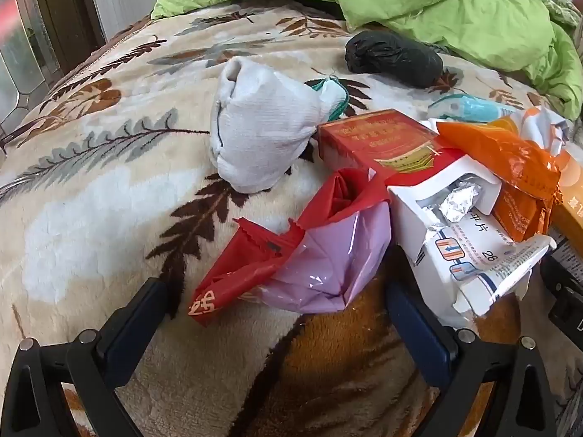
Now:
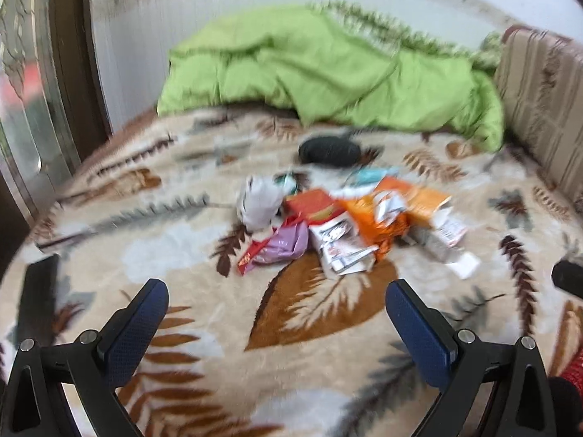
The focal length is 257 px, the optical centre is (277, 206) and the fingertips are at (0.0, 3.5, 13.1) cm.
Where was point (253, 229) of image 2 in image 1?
[245, 190]
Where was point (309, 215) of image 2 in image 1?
[381, 162]
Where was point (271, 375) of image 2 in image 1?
out of view
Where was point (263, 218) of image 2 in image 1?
[268, 165]
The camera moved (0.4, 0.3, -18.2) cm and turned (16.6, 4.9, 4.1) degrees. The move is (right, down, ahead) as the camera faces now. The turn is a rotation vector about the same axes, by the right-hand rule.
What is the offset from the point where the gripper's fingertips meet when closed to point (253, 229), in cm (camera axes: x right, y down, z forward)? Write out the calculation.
Match in image 1: (245, 190)
Lens distortion: small
Without the rotation = (245, 190) rotated by (-16.6, -4.9, -4.1) degrees = (223, 269)
Disparity in y = 269 - 229 = 40 px
Pixels from centre = 269 - 206 = 63 px
Depth = (focal length * move down - pixels from centre * move ahead) / disparity = (257 * 0.3 - 63 * (-18.2)) / 40 = (77.1 - (-1146.6)) / 40 = 1223.7 / 40 = 30.6 cm
Right of the camera = (x - centre x) * depth / focal length = (253 - 277) * 30.6 / 257 = -2.9 cm
Down from the camera = (y - centre y) * depth / focal length = (229 - 206) * 30.6 / 257 = 2.7 cm
Offset = (right, down, depth) - fingertips = (-2.9, 2.7, 30.6) - (0.0, 3.5, 13.1) = (-2.9, -0.8, 17.5) cm
Between the fingers? no
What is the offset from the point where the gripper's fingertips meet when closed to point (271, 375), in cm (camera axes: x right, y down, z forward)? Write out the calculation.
Match in image 1: out of view, so can't triangulate
Depth ≈ 17.5 cm
Right of the camera ≈ -0.5 cm
Down from the camera ≈ 13.7 cm
Offset = (right, down, depth) - fingertips = (-0.5, 13.7, 17.5) - (0.0, 3.5, 13.1) = (-0.5, 10.2, 4.4) cm
Between the fingers? no
